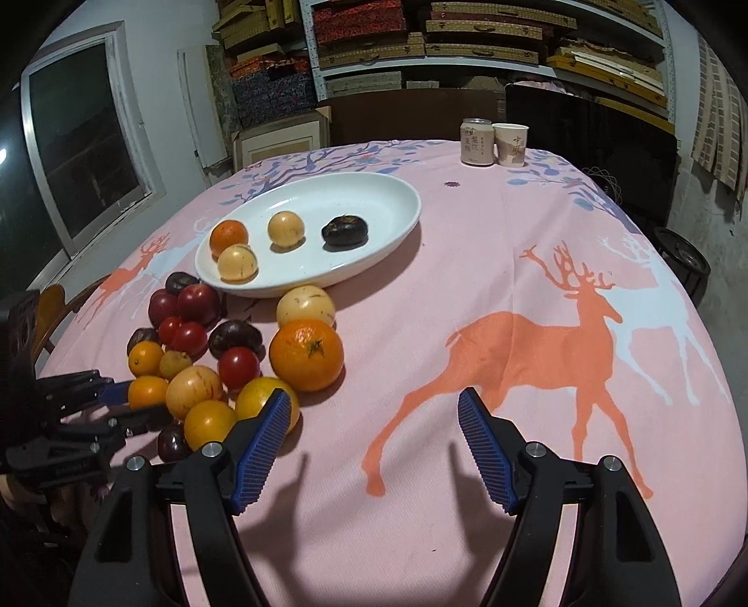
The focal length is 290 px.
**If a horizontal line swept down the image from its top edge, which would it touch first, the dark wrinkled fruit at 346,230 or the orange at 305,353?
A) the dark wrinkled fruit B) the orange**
A

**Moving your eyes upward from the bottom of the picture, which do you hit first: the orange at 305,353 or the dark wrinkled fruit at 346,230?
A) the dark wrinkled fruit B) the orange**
B

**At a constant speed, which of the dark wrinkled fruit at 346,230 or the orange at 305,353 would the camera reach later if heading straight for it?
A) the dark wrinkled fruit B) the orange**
A

